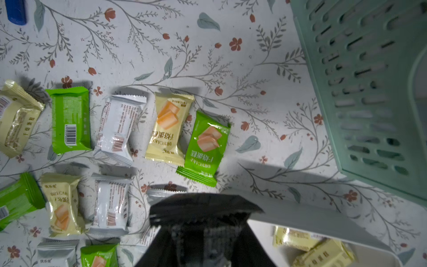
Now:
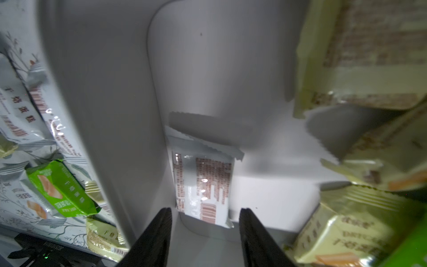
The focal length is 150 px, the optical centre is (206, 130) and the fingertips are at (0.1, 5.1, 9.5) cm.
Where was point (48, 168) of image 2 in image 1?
[111, 251]
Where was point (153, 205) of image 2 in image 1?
out of view
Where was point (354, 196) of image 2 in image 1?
out of view
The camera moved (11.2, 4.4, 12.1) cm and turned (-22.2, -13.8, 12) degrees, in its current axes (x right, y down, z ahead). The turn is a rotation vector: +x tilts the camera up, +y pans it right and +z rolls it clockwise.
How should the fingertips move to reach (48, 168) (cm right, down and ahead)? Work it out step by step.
Match in image 1: (111, 251)
Lens distortion: small
With the camera's turn undone = (111, 251) rotated by (22.2, 13.8, -12) degrees = (182, 178)
Shift in x = 182 - 48 = 134 px
Pixels from centre = 182 - 206 = -24 px
Depth = (focal length * move right - pixels from centre * move ahead) / shift = (150 * 11.2 - (-24) * 12.1) / 134 = (1680 - (-290.4)) / 134 = 1970.4 / 134 = 14.7 cm
Right of the camera ≈ -15.6 cm
Down from the camera ≈ 3.5 cm
From the fingertips = (right, down, depth) - fingertips = (-15.6, 3.5, 14.7) - (0.1, 5.1, 9.5) = (-15.7, -1.6, 5.2) cm
If I closed now, would that point be between the fingertips? no
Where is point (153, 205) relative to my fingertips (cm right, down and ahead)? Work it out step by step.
Match in image 1: out of view, so can't triangulate
Depth by eye ≈ 10.2 cm
Right of the camera ≈ -3.6 cm
Down from the camera ≈ 4.7 cm
From the fingertips = (right, down, depth) - fingertips = (-3.6, 4.7, 10.2) - (0.1, 5.1, 9.5) = (-3.7, -0.4, 0.7) cm
If I closed now, would that point be between the fingertips? maybe
